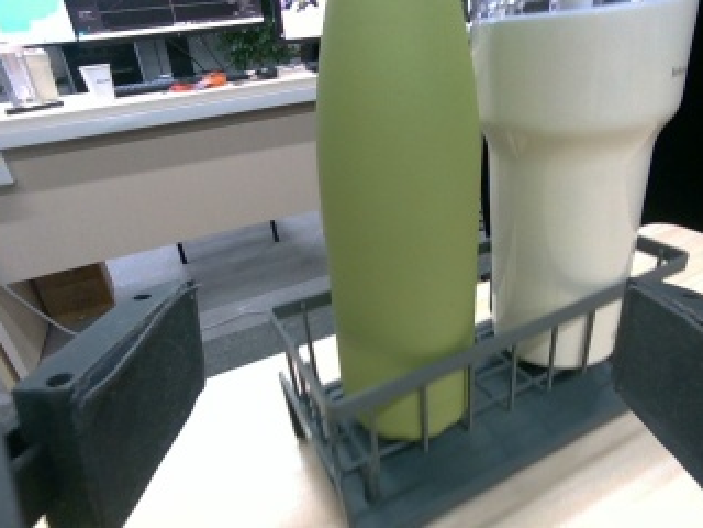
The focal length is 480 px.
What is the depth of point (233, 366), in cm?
138.9
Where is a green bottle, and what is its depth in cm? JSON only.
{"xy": [398, 135], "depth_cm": 17.0}
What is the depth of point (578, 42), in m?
0.196
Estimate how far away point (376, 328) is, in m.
0.208
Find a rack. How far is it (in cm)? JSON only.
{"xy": [534, 405], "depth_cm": 29.4}
